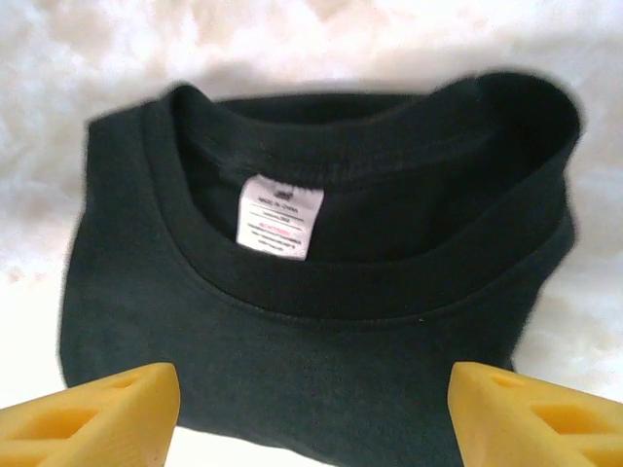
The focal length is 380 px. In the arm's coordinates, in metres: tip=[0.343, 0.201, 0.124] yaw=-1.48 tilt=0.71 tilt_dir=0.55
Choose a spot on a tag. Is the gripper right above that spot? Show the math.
Tag: at (286, 237)
Spot straight below the gripper: (357, 358)
Error right in the image ≈ -0.025 m
Error up in the image ≈ 0.043 m
Image right, in the arm's axes = (cos(yaw), sin(yaw)) = (cos(-1.48), sin(-1.48)) = (0.091, -0.996)
Image up, in the arm's axes = (-sin(yaw), cos(yaw)) = (0.996, 0.091)
Move = error right × image right + error up × image up = -0.025 × (0.091, -0.996) + 0.043 × (0.996, 0.091) = (0.041, 0.029) m
Target = tip + move = (0.343, 0.201) + (0.041, 0.029) = (0.384, 0.230) m
Distance to move = √(0.041² + 0.029²) = 0.050 m
Lined up (within 0.02 m)? 0.050 ≥ 0.02, so no
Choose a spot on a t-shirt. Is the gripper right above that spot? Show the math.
T-shirt: at (312, 250)
Spot straight below the gripper: (357, 358)
Error right in the image ≈ -0.016 m
Error up in the image ≈ 0.039 m
Image right, in the arm's axes = (cos(yaw), sin(yaw)) = (cos(-1.48), sin(-1.48)) = (0.091, -0.996)
Image up, in the arm's axes = (-sin(yaw), cos(yaw)) = (0.996, 0.091)
Move = error right × image right + error up × image up = -0.016 × (0.091, -0.996) + 0.039 × (0.996, 0.091) = (0.037, 0.019) m
Target = tip + move = (0.343, 0.201) + (0.037, 0.019) = (0.380, 0.220) m
Distance to move = √(0.037² + 0.019²) = 0.042 m
Lined up (within 0.02 m)? 0.042 ≥ 0.02, so no
